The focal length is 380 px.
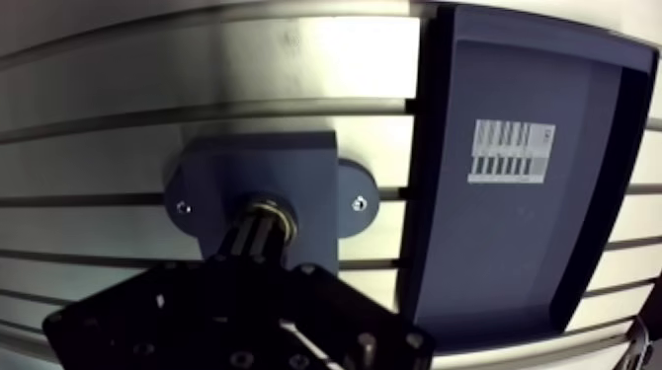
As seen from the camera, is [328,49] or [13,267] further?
[13,267]

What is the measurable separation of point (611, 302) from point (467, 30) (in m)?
0.29

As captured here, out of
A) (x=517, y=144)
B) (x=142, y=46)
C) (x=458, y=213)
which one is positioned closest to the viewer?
(x=142, y=46)

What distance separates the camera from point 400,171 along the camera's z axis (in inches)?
7.91

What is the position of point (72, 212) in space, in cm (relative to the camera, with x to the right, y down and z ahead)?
(-17.4, 1.7, 21.2)

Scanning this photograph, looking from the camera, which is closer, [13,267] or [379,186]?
[379,186]

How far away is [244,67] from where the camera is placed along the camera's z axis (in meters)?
0.17

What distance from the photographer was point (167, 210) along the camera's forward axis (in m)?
0.20

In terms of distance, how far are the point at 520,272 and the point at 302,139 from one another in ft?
0.56

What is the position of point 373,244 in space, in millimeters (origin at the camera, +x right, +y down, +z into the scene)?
(26, 35, 223)

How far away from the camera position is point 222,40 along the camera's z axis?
0.17 m

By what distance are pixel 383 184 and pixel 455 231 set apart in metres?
0.05

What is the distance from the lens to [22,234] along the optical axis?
220mm

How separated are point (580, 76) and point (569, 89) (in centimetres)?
1.0

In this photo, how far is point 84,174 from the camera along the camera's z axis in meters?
0.20

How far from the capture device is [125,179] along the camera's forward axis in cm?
20.1

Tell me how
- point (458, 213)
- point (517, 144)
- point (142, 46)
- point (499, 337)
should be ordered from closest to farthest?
point (142, 46)
point (517, 144)
point (458, 213)
point (499, 337)

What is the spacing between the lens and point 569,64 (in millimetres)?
166

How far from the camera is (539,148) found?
188 millimetres

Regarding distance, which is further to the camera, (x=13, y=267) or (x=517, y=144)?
(x=13, y=267)

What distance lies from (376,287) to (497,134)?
123 mm

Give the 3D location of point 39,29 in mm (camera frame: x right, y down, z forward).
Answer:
(-167, -91, 156)

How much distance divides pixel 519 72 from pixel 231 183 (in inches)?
6.05
